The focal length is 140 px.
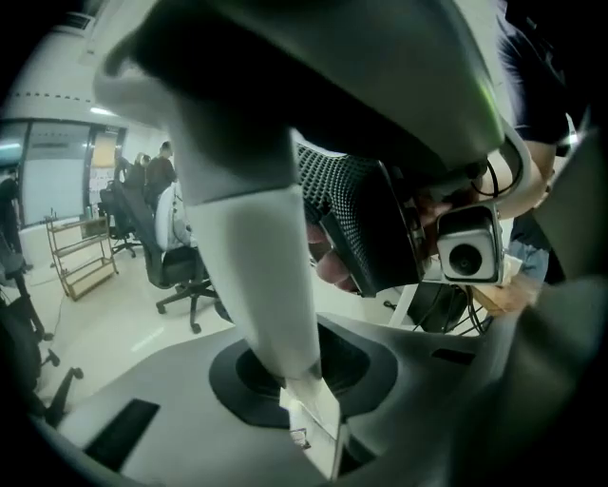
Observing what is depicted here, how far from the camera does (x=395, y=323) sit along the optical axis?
849 mm

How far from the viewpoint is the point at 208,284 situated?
3.562ft

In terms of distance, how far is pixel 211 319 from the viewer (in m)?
0.905

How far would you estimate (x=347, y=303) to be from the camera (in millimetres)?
1300

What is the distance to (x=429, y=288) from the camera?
926mm

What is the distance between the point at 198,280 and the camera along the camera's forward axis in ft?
2.532

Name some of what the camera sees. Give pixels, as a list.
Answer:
- white handle (256, 256)

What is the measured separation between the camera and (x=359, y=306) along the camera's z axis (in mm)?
1265

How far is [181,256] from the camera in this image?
30.88 inches

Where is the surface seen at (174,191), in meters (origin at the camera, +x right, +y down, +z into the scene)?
(-0.789, -0.294, 0.708)

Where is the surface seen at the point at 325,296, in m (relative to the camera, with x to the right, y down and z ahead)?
(0.266, 0.602, 1.409)

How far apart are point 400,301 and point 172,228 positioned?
5.155ft
